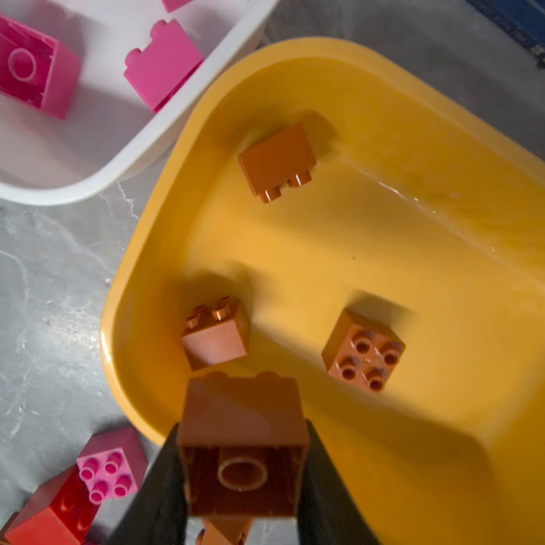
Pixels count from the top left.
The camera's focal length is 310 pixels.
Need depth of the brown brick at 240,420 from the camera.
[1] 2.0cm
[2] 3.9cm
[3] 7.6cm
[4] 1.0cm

[3] 7.6cm

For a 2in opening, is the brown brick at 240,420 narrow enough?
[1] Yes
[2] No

[1] Yes

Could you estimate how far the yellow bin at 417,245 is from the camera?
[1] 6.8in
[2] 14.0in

[1] 6.8in

